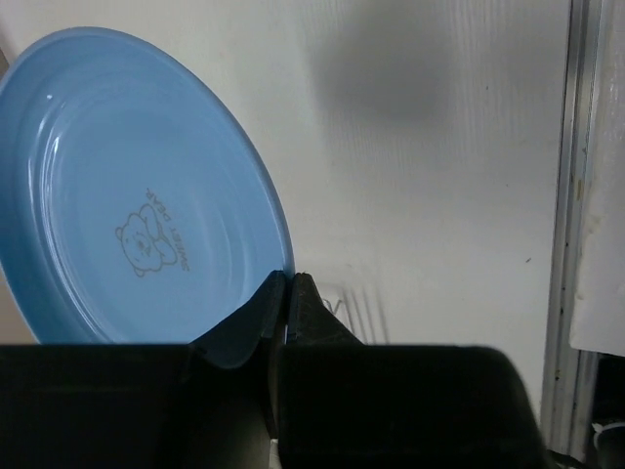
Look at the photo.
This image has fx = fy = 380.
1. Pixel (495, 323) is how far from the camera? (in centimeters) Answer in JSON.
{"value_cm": 39.6}
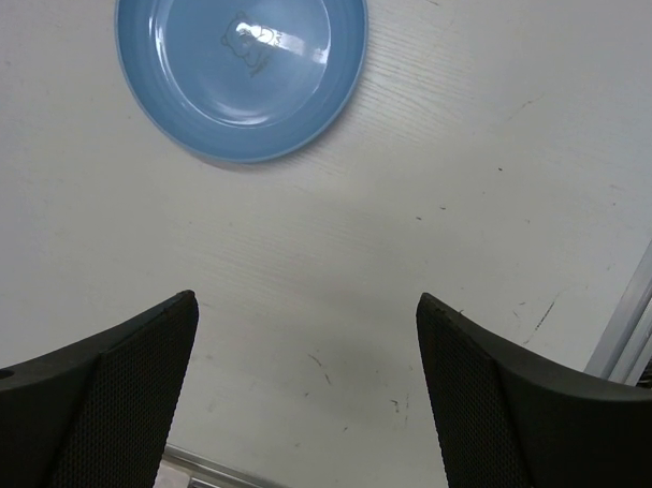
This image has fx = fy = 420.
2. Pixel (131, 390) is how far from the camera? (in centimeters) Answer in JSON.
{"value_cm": 9.7}
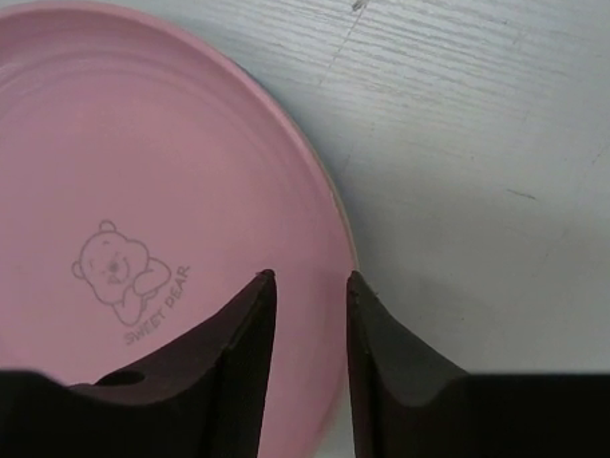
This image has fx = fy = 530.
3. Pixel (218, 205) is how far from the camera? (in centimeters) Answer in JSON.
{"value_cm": 20.0}
